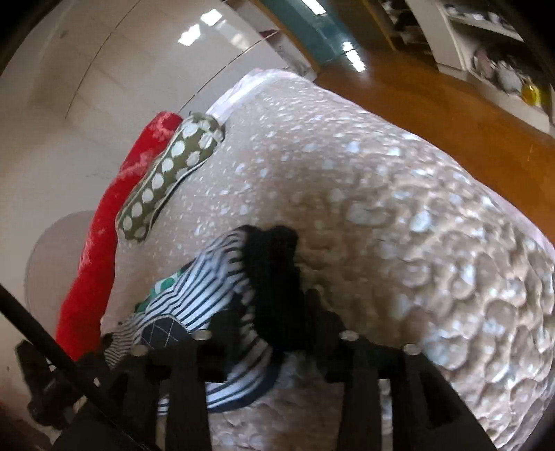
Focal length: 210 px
* **depth at the point at (212, 62):** 1.42 m.
* **the spotted cushion at (166, 180) depth value:** 0.45 m.
* **closest between the point at (159, 255) and the point at (115, 151):** The point at (159, 255).
* **point-to-point distance the spotted cushion at (166, 180)–the point at (333, 72):** 2.30 m.
* **3D dist the point at (305, 393) to the point at (388, 178):** 0.14 m.
* **nearer the camera, the point at (388, 178) or the point at (305, 393):** The point at (305, 393).
* **excess range of the point at (333, 72) relative to the point at (293, 151):** 1.54 m.
